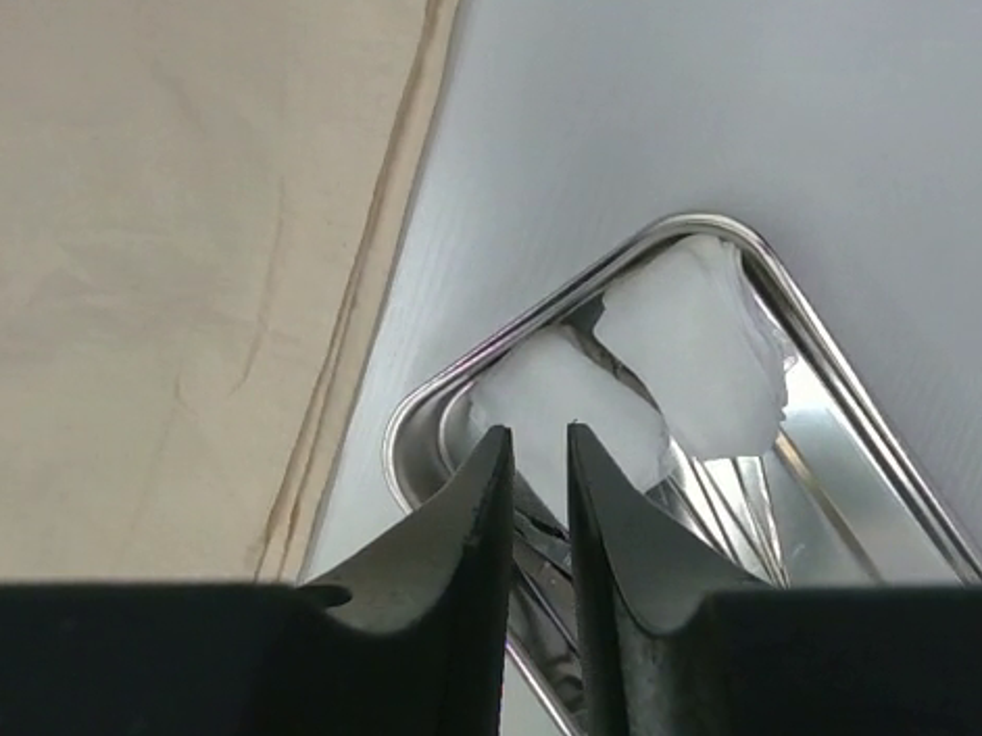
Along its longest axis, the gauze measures 7.6 centimeters.
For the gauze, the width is 5.0 centimeters.
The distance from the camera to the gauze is 28.0 centimeters.
